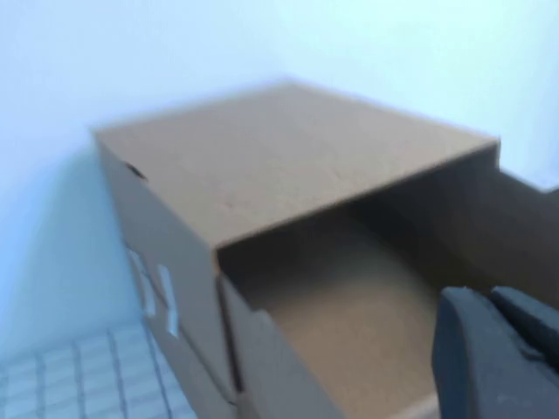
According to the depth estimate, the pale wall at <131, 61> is 60.0 centimetres from the camera.
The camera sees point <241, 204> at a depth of 39.2 centimetres.
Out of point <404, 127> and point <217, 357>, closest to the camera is point <217, 357>.
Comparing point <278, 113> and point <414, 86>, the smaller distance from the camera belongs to point <278, 113>.
